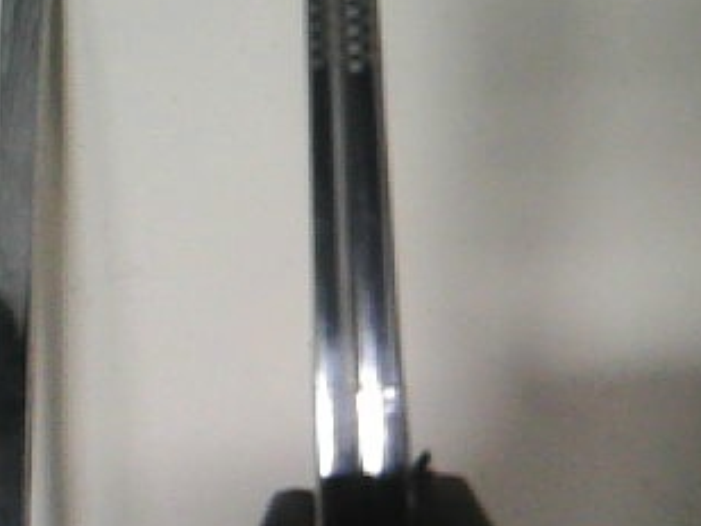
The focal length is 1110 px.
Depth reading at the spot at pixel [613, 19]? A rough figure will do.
17 centimetres from the camera.
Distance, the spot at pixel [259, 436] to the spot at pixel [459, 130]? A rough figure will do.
About 6 centimetres apart.
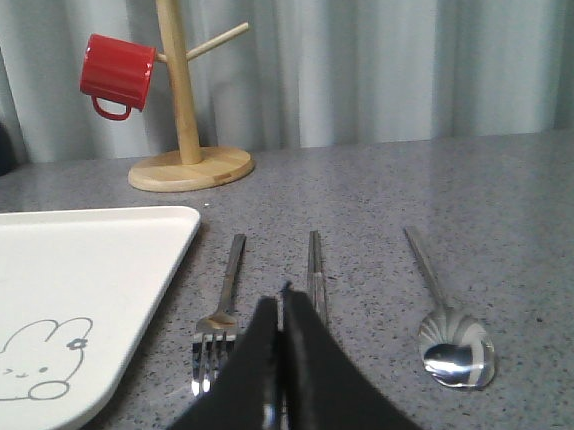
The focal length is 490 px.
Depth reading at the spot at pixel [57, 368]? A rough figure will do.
27 centimetres from the camera.
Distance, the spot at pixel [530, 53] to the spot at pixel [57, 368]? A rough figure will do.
About 63 centimetres apart.
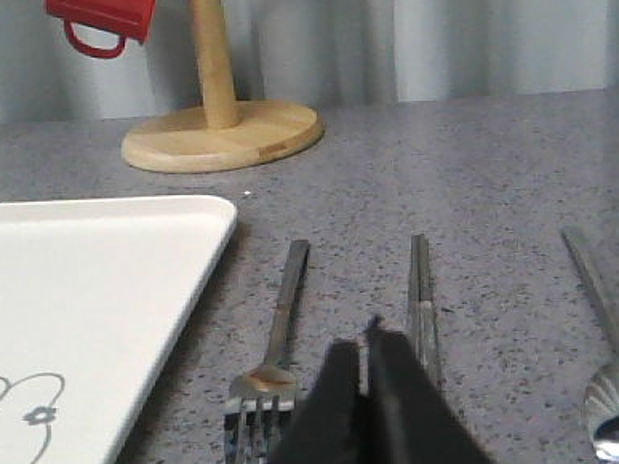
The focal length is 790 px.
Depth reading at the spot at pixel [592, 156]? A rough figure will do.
50 centimetres from the camera.
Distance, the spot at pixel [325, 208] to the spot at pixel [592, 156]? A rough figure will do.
About 18 centimetres apart.
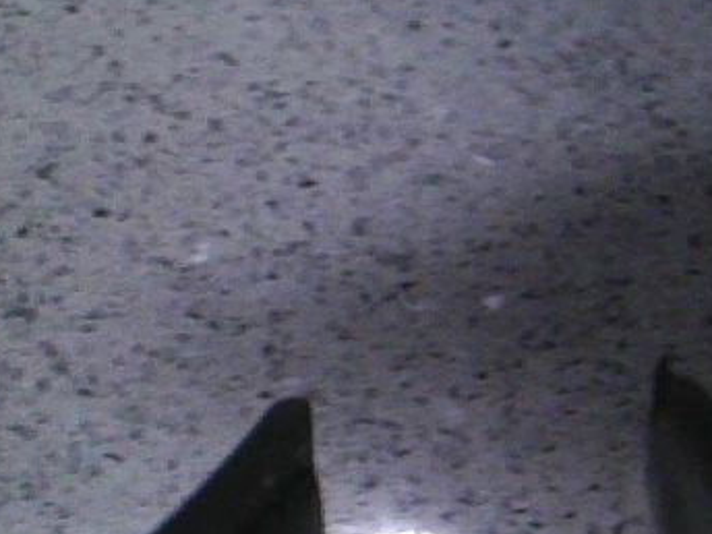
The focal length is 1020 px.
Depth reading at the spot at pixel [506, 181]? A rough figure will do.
20 centimetres from the camera.
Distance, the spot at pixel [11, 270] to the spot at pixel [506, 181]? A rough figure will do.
About 10 centimetres apart.
